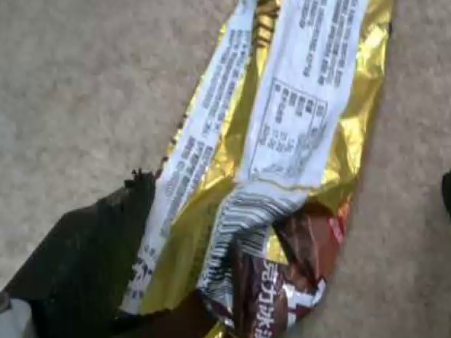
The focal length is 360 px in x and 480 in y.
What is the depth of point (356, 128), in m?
0.123
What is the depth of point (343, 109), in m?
0.125
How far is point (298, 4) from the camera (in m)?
0.138
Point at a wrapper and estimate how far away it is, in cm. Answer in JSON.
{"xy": [256, 180], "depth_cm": 11.3}
